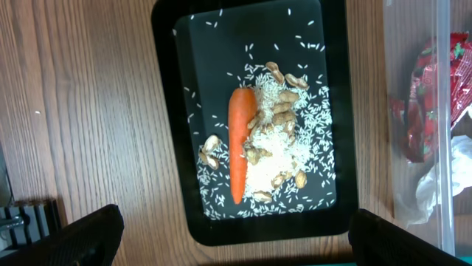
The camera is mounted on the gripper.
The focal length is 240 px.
Determine whether the carrot at column 243, row 103 is within 4.9 inches of the end-effector fingertips. True or false? False.
Would a 7 inches advance of the TCP along its approach vector fall short of the black tray at column 325, row 222? True or false? False.
Before grasping the black tray at column 325, row 222, what lateral and vertical alignment move is needed? Answer in inches. Digits only. Count right and up as positive. [4.2, -5.9]
